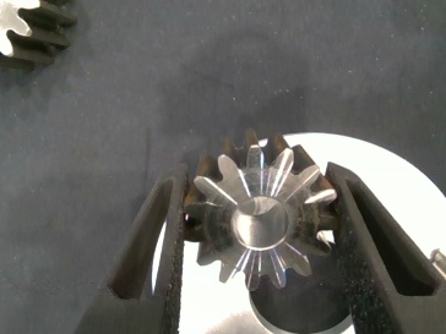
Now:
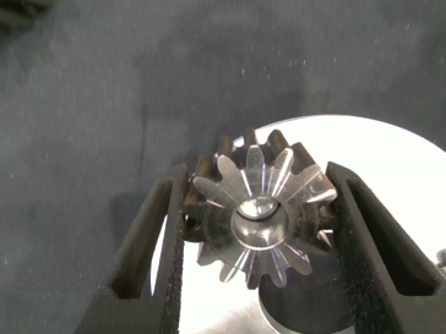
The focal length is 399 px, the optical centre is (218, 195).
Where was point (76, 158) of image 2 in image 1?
[89, 175]
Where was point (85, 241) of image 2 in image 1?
[96, 249]
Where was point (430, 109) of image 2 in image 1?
[400, 130]
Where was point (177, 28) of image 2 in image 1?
[176, 63]
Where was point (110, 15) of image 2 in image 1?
[119, 52]
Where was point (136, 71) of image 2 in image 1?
[141, 99]
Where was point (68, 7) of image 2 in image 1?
[83, 46]
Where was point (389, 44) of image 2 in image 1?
[361, 74]
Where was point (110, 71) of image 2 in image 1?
[119, 99]
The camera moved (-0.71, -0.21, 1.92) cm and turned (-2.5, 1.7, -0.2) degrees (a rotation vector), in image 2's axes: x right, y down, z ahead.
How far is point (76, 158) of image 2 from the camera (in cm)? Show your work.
Match in image 1: (89, 175)
Lens distortion: small
With the camera's turn undone = (89, 175) rotated by (2.5, -1.7, 0.2) degrees = (75, 157)
Disparity in x = 75 - 76 = -1 px, too small to triangulate
Depth ≈ 15.7 cm
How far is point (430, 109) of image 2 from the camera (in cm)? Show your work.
Match in image 1: (400, 130)
Lens distortion: small
With the camera's turn undone = (400, 130) rotated by (2.5, -1.7, 0.2) degrees = (388, 114)
Disparity in x = 388 - 430 = -42 px
Pixels from centre = 388 - 218 = 170 px
Depth = (focal length × move right - pixels from centre × move ahead) / disparity = (399 × (-0.71) - 170 × 1.92) / (-42) = (-283.29 - 326.4) / (-42) = -609.69 / (-42) = 14.5 cm
